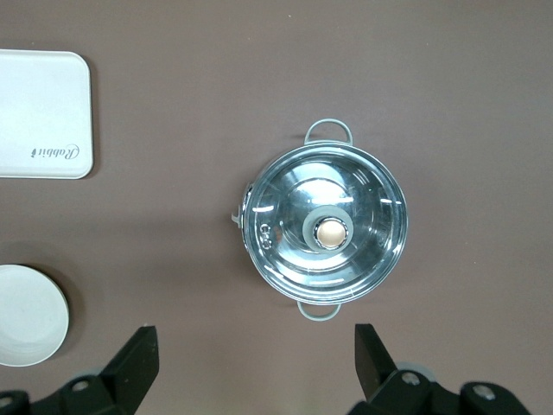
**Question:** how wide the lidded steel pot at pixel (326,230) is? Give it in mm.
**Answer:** 242 mm

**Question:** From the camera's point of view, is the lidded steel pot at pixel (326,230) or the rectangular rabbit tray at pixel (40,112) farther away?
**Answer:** the rectangular rabbit tray

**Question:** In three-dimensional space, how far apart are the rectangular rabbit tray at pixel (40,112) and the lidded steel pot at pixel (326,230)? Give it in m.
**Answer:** 0.550 m

